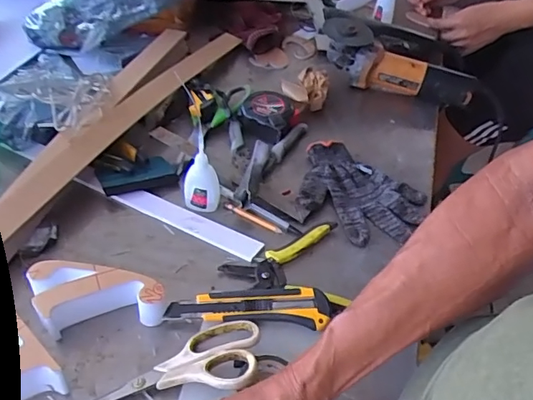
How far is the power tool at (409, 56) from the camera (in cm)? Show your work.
Opposite edges: (325, 8), (469, 101)
Actual size parallel to the image plane ≈ 30.6 cm
Size in pixels = √((469 - 325)² + (101 - 8)²) = 171 px
Focal length ≈ 500 px
Depth = focal length × actual size / size in pixels = 500 × 30.6 / 171 = 89.5 cm
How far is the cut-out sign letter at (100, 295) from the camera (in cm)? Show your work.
Opposite edges: (32, 304), (162, 285)
Actual size parallel to the image plane ≈ 13.5 cm
Size in pixels = √((162 - 32)² + (304 - 285)²) = 131 px
Depth = focal length × actual size / size in pixels = 500 × 13.5 / 131 = 51.5 cm
